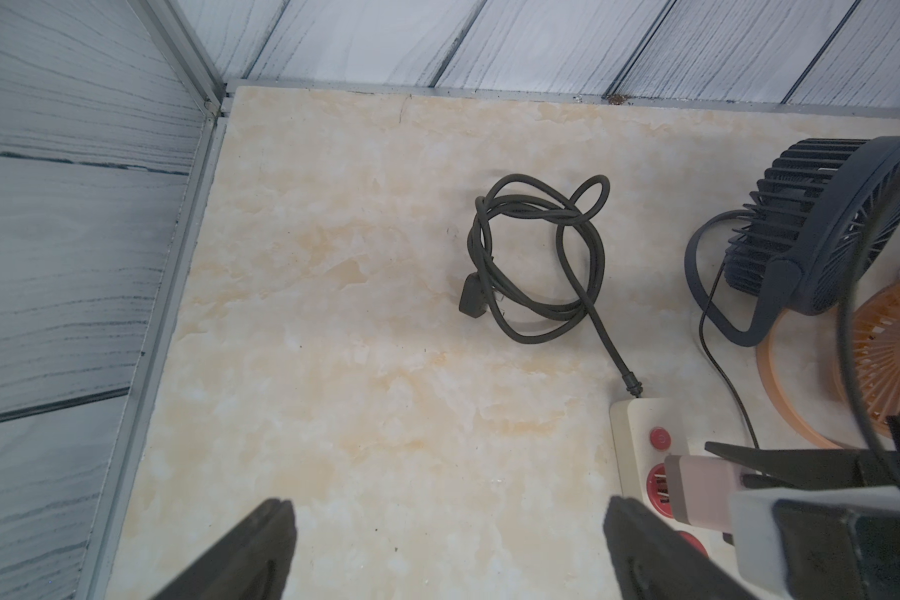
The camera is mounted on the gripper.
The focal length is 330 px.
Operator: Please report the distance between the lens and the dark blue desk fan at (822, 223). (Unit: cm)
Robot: Approx. 22.7 cm.
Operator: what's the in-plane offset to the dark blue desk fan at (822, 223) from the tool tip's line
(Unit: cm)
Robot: 26.0 cm to the right, then 3.9 cm up.
